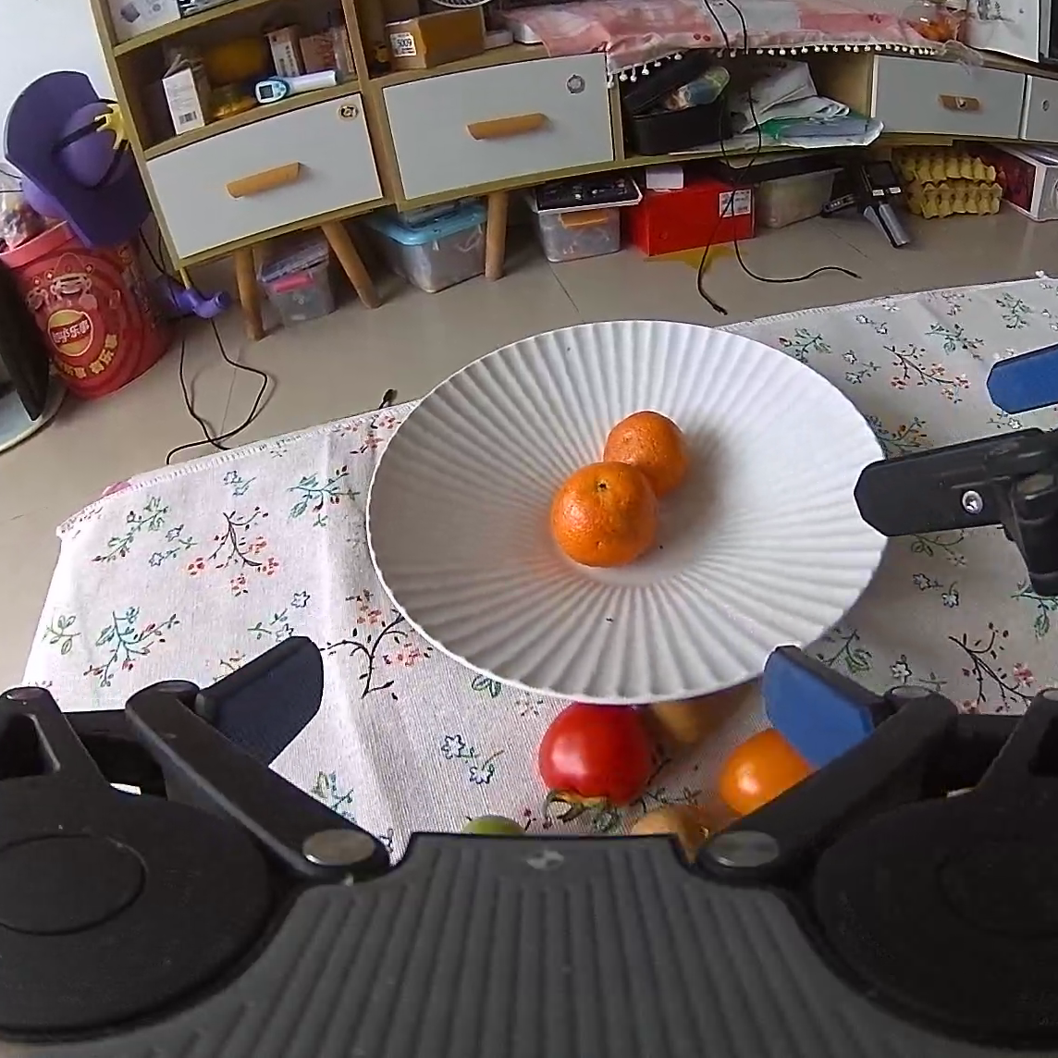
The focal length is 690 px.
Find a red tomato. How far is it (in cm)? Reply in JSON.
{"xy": [592, 751], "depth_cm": 20.3}
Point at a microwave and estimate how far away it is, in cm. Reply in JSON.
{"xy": [1039, 12], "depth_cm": 93.7}
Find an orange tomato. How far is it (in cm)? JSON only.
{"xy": [761, 768], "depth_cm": 19.4}
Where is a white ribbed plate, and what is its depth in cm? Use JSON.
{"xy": [767, 550], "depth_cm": 26.1}
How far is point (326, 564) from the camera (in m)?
0.304
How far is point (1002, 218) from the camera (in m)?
1.293
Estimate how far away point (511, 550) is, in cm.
28.2
